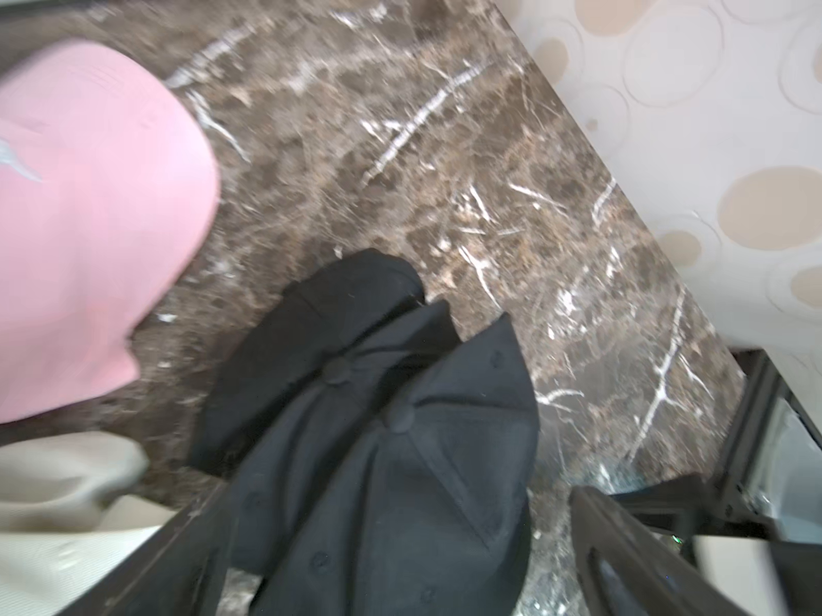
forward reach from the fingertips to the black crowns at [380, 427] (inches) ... 2.6
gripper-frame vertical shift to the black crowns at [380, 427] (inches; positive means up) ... -1.6
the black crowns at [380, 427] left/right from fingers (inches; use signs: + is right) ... -0.4
